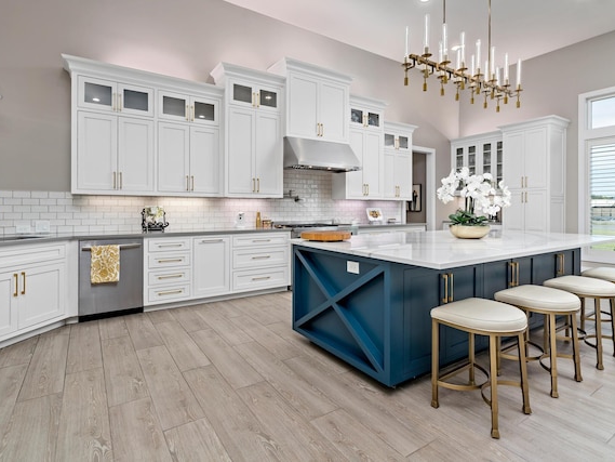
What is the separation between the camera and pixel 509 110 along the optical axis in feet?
23.5

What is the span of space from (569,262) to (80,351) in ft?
15.1

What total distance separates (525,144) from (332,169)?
12.0 feet

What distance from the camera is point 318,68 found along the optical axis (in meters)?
5.04

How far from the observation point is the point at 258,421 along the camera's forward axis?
74.2 inches

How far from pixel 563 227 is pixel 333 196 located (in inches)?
163

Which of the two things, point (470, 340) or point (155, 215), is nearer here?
point (470, 340)

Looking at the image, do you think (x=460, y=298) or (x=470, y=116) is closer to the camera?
(x=460, y=298)

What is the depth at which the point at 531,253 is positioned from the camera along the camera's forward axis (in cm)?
235

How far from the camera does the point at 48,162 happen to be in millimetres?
3799

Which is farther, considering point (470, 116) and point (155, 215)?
point (470, 116)

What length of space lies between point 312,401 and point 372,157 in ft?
15.6

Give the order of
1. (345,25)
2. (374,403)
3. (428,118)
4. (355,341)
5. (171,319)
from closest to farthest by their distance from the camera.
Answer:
1. (374,403)
2. (355,341)
3. (171,319)
4. (345,25)
5. (428,118)

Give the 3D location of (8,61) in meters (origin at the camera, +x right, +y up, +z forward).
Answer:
(-3.10, 1.75, 3.58)

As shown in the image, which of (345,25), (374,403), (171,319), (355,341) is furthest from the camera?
(345,25)

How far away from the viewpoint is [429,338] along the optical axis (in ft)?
7.86

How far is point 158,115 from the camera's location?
162 inches

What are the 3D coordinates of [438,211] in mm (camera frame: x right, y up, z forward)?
(2865, 426, 7804)

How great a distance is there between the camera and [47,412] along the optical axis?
1.93m

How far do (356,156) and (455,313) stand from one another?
400cm

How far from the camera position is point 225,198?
16.2ft

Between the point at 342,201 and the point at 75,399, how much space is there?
4.84 m

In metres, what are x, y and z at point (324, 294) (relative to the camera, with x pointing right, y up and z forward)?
(0.13, -0.50, 2.75)
